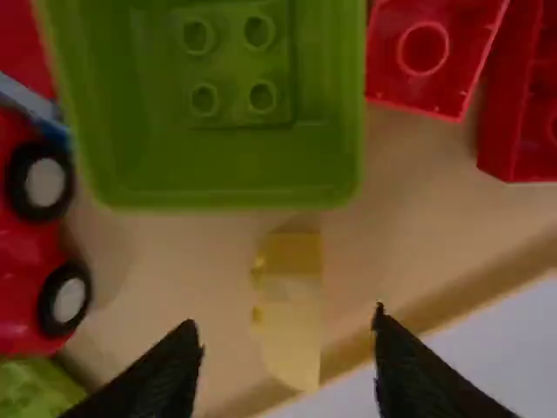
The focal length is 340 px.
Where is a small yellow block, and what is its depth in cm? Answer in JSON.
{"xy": [292, 305], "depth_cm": 10.9}
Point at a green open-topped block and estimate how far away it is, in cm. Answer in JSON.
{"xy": [234, 166], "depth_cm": 8.7}
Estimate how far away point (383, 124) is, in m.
0.117
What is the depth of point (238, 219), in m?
0.133
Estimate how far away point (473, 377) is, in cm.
15.6
